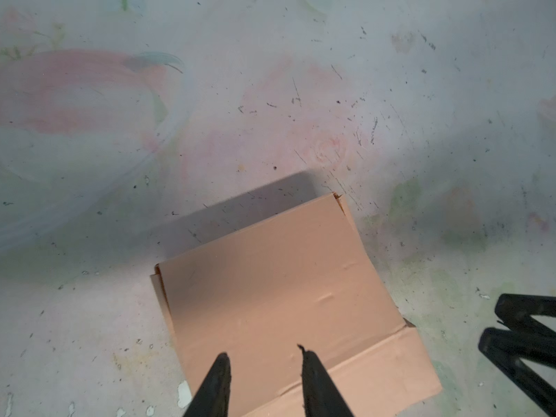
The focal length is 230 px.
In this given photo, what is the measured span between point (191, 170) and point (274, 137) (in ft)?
0.28

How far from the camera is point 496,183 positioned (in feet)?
0.88

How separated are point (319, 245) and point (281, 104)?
14.3 cm

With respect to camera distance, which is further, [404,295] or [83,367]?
[404,295]

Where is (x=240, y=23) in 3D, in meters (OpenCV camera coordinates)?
(-0.039, -0.175, 0.246)

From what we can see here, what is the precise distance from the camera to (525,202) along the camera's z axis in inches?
10.63

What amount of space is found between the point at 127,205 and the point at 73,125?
0.272 feet

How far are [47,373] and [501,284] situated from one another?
424mm

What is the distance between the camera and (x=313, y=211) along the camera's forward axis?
0.18 metres

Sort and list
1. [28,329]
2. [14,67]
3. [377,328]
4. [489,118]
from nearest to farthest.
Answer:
[377,328], [28,329], [14,67], [489,118]

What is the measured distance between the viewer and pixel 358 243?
171mm

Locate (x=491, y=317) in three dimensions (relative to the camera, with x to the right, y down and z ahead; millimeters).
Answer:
(215, 103, 240)

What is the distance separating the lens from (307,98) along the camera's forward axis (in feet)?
0.81

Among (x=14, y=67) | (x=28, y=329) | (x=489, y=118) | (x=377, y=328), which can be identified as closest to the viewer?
(x=377, y=328)

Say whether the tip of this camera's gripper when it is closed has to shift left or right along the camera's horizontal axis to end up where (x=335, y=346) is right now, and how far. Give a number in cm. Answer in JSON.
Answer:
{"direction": "right", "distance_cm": 4.2}

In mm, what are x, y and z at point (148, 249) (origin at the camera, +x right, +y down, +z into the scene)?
(-113, 34, 197)

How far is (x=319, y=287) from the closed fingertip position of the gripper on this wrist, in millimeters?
75

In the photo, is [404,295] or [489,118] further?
[489,118]

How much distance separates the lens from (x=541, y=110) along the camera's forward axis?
0.29m

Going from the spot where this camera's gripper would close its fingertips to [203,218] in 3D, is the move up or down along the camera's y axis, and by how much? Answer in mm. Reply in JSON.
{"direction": "up", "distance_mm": 47}

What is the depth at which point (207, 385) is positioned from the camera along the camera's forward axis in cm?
7.0

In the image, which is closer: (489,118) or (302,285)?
(302,285)

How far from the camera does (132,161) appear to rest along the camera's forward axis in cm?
20.7

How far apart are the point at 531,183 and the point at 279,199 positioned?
0.28m

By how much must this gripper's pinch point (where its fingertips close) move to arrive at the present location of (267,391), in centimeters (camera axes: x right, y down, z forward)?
(-0.2, 5.0, 4.7)

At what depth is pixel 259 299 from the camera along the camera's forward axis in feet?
0.51

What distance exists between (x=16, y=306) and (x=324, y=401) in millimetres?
251
